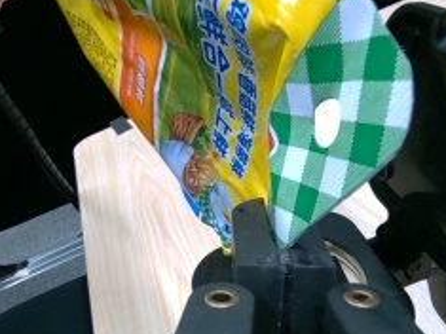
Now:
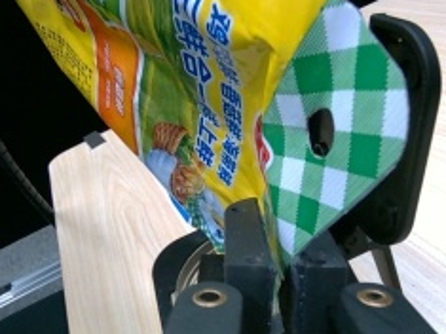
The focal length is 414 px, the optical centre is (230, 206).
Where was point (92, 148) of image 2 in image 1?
[118, 134]
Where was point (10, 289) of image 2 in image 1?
[26, 266]
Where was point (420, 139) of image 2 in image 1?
out of view
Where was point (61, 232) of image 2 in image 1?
[86, 221]
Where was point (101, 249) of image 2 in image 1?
[126, 242]
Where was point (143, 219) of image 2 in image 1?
[170, 213]
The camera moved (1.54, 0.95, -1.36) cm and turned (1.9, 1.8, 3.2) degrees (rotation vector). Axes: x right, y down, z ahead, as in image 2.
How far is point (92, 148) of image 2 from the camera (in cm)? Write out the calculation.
Same point in image 1: (118, 134)
Lens distortion: small
Without the rotation = (118, 134) rotated by (-1.9, -1.8, -3.2) degrees = (101, 154)
Disparity in x = 101 − 92 = 9 px, too small to triangulate
Estimated depth ≈ 52.3 cm
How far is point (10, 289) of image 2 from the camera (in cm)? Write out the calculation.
Same point in image 1: (26, 266)
Lens distortion: small
Without the rotation = (26, 266) rotated by (-1.9, -1.8, -3.2) degrees = (12, 293)
Disparity in y = 293 − 289 = 4 px, too small to triangulate
Estimated depth ≈ 136.5 cm
